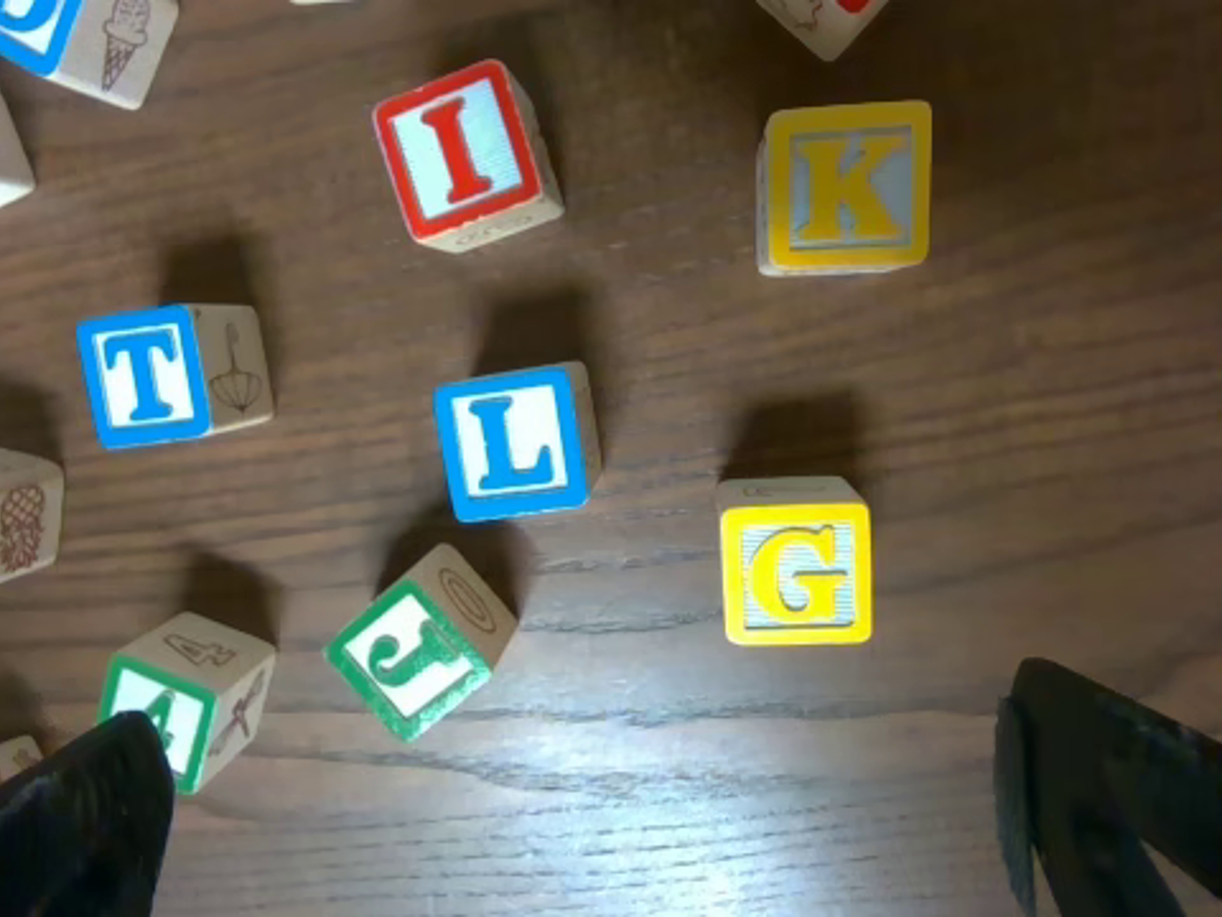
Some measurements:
If we want the yellow cube at pixel 795,520 and the red-lettered cube at pixel 459,138 less likely to touch, which way should the yellow cube at pixel 795,520 be nudged sideways in the picture, left or right?
(1) left (2) right
-> (2)
If someone who confuses left with right were asked to point at the object on the left here, which would they point at, the yellow cube at pixel 795,520 or the red-lettered cube at pixel 459,138?
(1) the yellow cube (2) the red-lettered cube
-> (1)
A graduated filter darkens the photo progressively toward its bottom edge. Which of the red-lettered cube at pixel 459,138 or the yellow cube at pixel 795,520 gets darkened more?
(1) the red-lettered cube (2) the yellow cube
-> (2)
